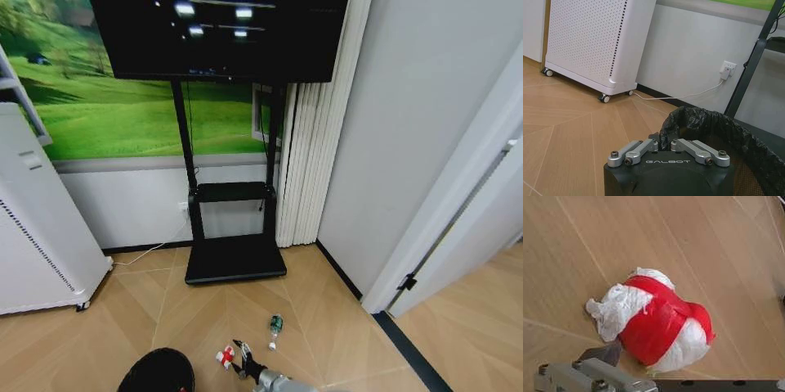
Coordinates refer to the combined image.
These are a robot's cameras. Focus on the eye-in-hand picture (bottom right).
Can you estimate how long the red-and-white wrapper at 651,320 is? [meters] I'd guess 0.077 m.
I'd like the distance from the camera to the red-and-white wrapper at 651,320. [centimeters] Estimated at 22.8 cm.
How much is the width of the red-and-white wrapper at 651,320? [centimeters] Maybe 5.2 cm.
